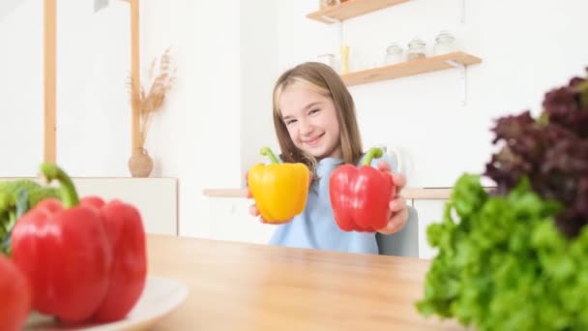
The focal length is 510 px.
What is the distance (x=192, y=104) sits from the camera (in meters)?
3.35

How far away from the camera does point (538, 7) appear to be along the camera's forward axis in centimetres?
223

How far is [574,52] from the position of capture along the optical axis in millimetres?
2129

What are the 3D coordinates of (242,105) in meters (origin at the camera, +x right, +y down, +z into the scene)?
(-0.31, -0.36, 3.04)

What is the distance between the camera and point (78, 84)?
11.4 ft

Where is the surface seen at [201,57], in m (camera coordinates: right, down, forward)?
(-0.60, -0.70, 3.29)

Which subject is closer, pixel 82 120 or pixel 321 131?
pixel 321 131

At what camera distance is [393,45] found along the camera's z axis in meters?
2.54

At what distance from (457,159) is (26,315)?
2.34m

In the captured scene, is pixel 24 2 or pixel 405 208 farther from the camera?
pixel 24 2

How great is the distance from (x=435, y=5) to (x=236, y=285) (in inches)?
90.2

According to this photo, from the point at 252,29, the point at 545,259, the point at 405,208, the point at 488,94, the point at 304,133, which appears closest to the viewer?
the point at 545,259

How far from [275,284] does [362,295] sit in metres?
0.12

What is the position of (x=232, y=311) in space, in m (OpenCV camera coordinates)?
(-0.06, 0.14, 0.49)

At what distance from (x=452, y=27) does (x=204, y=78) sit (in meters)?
1.57

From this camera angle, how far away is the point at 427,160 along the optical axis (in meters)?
2.55

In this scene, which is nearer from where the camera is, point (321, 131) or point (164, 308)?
point (164, 308)

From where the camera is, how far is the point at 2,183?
1.74ft

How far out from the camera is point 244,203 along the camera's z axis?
281 centimetres

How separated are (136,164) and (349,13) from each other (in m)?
1.70

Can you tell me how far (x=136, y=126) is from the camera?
143 inches

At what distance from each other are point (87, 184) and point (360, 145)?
1933mm

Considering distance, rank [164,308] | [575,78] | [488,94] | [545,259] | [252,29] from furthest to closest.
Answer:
[252,29] → [488,94] → [164,308] → [575,78] → [545,259]
